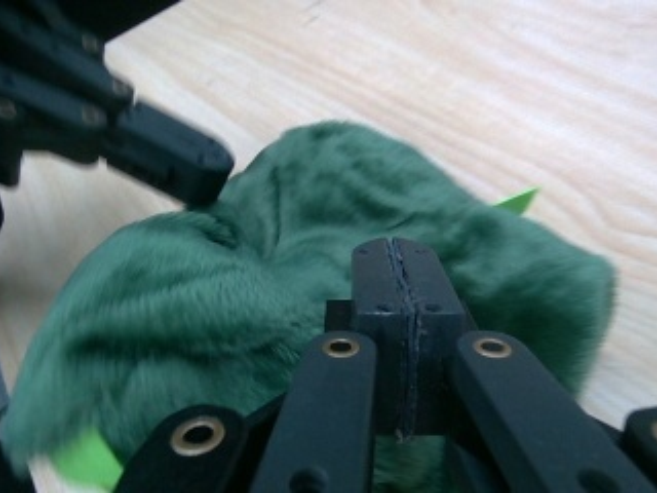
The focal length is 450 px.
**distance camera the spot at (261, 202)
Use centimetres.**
I'd say 18.2 cm.

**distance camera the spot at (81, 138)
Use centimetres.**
I'd say 14.8 cm.

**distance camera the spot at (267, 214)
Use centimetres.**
I'd say 17.8 cm.

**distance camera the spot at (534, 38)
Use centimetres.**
I'd say 28.1 cm.

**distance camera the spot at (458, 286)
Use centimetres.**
I'd say 11.3 cm.

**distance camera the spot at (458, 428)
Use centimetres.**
I'd say 6.8 cm.

